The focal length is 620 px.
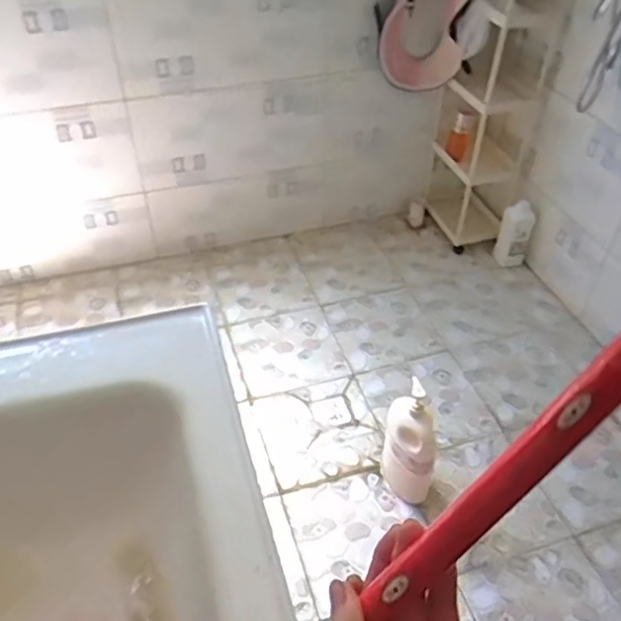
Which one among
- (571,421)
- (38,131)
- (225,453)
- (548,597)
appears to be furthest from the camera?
(38,131)

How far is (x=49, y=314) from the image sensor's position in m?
1.87

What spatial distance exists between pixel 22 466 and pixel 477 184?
169.7cm

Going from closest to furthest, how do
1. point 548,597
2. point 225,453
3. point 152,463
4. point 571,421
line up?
point 571,421
point 225,453
point 152,463
point 548,597

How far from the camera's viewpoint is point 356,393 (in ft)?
5.51

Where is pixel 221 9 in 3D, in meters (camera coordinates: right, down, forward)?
(-0.221, -0.742, 1.518)

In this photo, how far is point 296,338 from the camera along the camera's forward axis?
181.4 centimetres

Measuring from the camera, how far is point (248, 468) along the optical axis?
0.59 metres

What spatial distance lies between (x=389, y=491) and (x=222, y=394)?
89.7 cm

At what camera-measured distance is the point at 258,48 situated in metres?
1.65

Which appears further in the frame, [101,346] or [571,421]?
[101,346]

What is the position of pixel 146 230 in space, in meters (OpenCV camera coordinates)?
(-0.511, -0.249, 1.924)

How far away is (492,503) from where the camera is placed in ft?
0.96

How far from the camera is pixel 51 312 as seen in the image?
187.9 cm

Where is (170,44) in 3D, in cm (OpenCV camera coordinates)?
(-35.4, -67.2, 155.9)

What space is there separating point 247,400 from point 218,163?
735 millimetres

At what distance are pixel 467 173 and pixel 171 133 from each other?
92.8cm

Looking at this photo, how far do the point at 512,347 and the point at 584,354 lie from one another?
20.0 cm

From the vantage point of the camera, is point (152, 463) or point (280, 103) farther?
point (280, 103)

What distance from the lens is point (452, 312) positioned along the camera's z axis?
74.60 inches

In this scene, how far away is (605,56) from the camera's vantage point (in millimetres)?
1458

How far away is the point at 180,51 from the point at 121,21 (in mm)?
157

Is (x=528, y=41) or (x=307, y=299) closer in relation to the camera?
(x=528, y=41)
